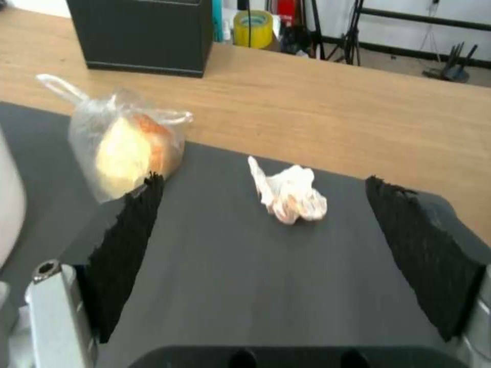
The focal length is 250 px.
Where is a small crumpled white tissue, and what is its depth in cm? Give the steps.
Location: (289, 195)
Edges: (260, 196), (314, 177)
Size in pixels = sqrt((314 - 260)^2 + (196 - 177)^2) = 57 px
Actual size ≈ 6.5 cm
Distance = focal length * actual size / size in pixels = 250 * 6.5 / 57 = 28.5 cm
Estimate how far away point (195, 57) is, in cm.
42.0
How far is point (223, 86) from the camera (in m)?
0.417
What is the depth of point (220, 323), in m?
0.207
